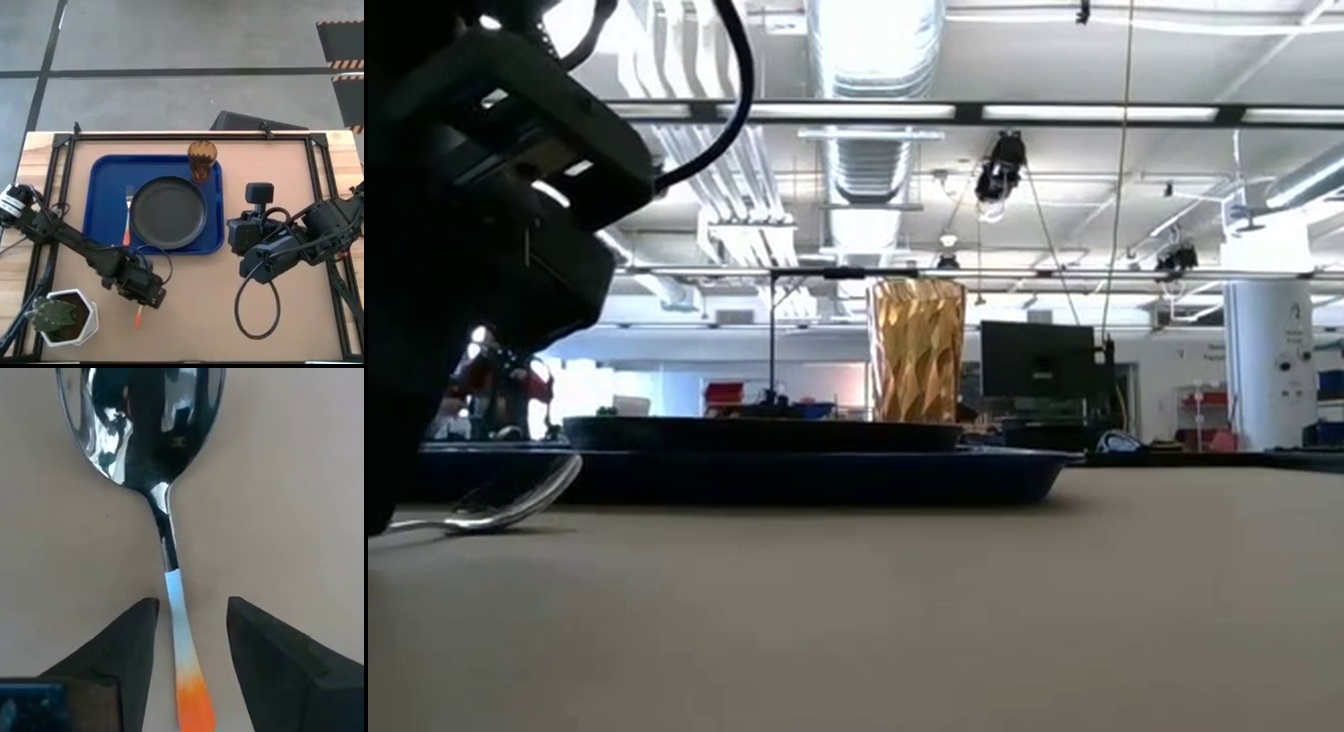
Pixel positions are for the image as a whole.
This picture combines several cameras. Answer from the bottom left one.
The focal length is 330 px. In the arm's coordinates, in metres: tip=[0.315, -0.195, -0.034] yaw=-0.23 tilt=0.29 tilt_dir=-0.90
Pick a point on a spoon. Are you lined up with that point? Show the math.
Spoon: at (138, 429)
Spot straight below the gripper: (183, 593)
Gap right in the image ~ -0.013 m
Gap up in the image ~ 0.056 m
Image right, in the arm's axes = (cos(yaw), sin(yaw)) = (cos(-0.23), sin(-0.23)) = (0.974, -0.228)
Image up, in the arm's axes = (-sin(yaw), cos(yaw)) = (0.228, 0.974)
Move = gap right * image right + gap up * image up = -0.013 * (0.974, -0.228) + 0.056 * (0.228, 0.974) = (0.000, 0.058) m
Target = tip + move = (0.315, -0.195) + (0.000, 0.058) = (0.315, -0.137) m
Length of the move = sqrt(0.000**2 + 0.058**2) = 0.058 m
Lined up (within 0.02 m)? 0.058 >= 0.02, so no
